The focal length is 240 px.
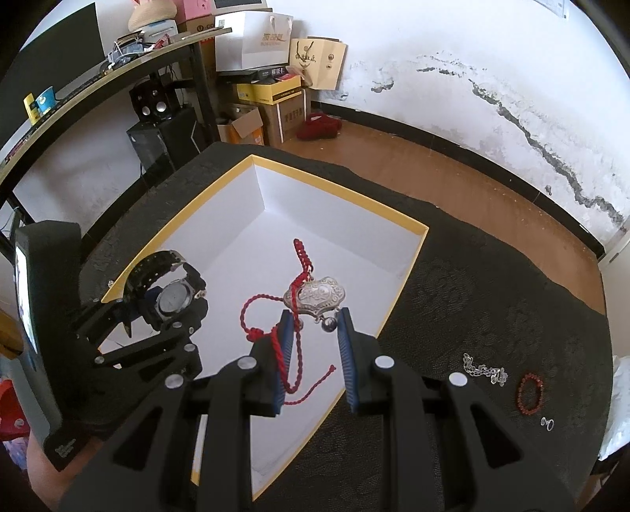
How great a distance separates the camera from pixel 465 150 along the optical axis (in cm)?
113.9

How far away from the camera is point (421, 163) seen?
119.6 centimetres

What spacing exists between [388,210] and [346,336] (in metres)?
0.168

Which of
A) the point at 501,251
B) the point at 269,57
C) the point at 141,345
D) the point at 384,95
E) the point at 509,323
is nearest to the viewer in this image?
the point at 141,345

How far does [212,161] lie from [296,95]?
35.87 inches

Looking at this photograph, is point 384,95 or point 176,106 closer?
point 176,106

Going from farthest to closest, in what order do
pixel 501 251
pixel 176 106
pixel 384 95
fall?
pixel 384 95, pixel 176 106, pixel 501 251

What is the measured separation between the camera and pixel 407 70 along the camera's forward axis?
0.967m

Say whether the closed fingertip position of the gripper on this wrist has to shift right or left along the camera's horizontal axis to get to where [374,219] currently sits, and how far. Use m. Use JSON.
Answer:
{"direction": "right", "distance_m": 0.061}

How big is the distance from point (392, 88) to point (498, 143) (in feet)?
2.292

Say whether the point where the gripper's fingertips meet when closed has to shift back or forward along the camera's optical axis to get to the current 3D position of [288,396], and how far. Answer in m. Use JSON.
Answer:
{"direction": "forward", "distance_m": 0.101}

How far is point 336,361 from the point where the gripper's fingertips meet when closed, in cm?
14.8

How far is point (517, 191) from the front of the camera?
1.083m

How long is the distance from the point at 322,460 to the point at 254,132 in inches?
49.72

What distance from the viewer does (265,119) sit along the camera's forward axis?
1.105 m

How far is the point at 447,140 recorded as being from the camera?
3.831 ft

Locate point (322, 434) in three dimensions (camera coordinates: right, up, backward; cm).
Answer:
(0.7, -18.8, -20.9)

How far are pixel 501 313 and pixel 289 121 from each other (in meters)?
1.350

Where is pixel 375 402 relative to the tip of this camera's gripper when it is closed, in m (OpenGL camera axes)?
(0.017, -0.007, 0.067)

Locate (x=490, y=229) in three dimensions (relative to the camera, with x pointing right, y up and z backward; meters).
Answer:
(0.839, 0.138, -0.940)

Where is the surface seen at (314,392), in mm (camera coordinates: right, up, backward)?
(-2, -145, -234)

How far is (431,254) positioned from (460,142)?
1255mm

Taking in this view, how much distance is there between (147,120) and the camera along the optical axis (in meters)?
0.733

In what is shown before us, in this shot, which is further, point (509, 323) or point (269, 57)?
point (269, 57)

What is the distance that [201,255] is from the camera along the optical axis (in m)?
0.298

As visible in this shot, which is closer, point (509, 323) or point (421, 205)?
point (509, 323)

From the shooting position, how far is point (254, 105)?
1.042 metres
